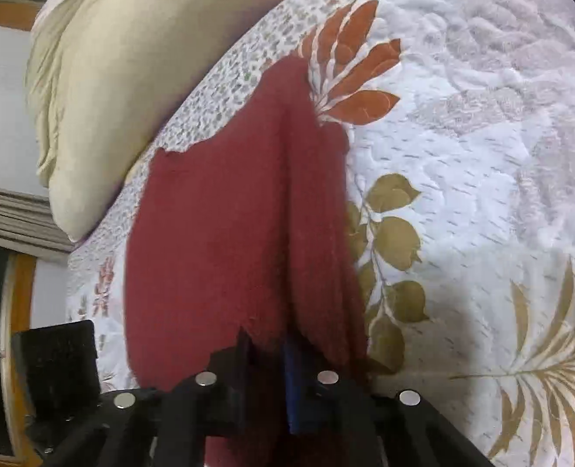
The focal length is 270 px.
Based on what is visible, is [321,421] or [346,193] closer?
[321,421]

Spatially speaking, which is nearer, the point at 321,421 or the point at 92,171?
the point at 321,421

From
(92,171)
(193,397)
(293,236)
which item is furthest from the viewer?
(92,171)

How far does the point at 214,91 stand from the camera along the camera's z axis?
338mm

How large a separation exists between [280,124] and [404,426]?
17.7 cm

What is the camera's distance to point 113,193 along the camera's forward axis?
1.944 feet

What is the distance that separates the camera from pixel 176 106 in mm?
442

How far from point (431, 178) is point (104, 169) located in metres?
0.656

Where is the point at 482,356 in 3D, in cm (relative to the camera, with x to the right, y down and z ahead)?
(6.9, 4.0, 6.7)

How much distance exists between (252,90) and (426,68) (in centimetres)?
19.9

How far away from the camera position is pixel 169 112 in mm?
451

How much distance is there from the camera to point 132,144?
0.480 metres

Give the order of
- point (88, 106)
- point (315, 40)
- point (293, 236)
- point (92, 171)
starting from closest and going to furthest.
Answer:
point (293, 236), point (315, 40), point (88, 106), point (92, 171)

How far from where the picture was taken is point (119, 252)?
1.554 ft

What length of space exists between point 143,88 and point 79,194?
0.393 metres

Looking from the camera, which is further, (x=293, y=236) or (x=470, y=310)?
(x=293, y=236)

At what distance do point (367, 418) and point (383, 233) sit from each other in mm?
79

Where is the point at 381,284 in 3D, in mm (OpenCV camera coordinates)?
(40, 21, 106)

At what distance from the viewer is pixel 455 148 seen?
0.310 ft

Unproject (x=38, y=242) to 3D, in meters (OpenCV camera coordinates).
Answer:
(-1.328, 0.011, 0.956)

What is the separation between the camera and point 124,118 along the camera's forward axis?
412 mm

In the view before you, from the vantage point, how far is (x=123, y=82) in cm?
34.8

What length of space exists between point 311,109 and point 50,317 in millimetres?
1627
